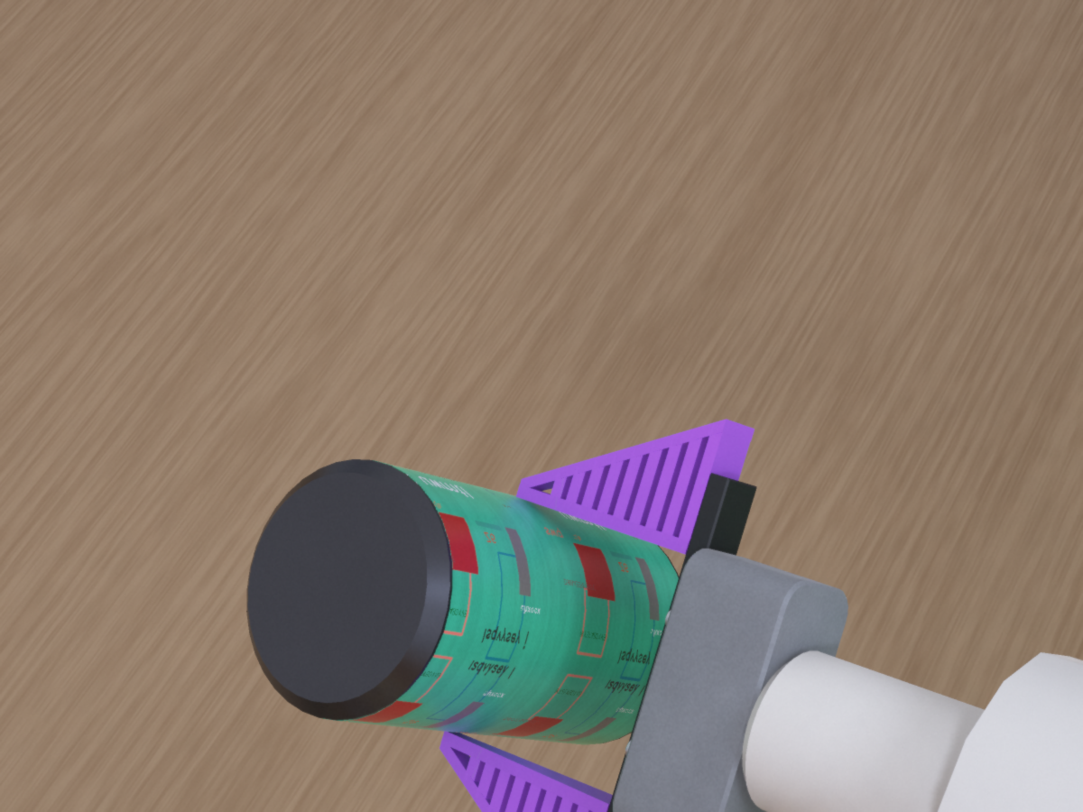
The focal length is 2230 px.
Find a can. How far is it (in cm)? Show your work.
Location: (453, 608)
Opposite edges: (424, 728), (485, 488)
Size in pixels = √((485 - 424)² + (728 - 488)²) = 248 px
Actual size ≈ 6.4 cm
Depth = focal length · actual size / size in pixels = 2230 · 6.4 / 248 = 57.5 cm
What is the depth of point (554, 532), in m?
0.594
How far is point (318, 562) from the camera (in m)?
0.562
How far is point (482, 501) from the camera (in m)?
0.575
